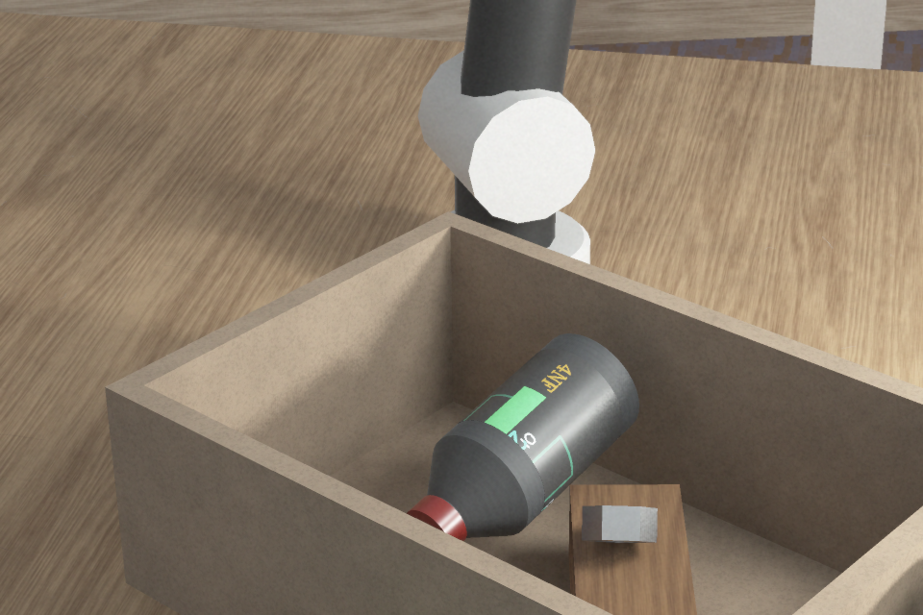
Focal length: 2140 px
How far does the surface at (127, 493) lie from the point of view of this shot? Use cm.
109 centimetres
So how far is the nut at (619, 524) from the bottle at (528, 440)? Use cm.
7 centimetres
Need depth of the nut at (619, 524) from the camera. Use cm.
104 centimetres
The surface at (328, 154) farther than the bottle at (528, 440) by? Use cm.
53 centimetres
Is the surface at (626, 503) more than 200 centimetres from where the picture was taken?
no
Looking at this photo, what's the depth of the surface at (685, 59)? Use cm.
176 centimetres
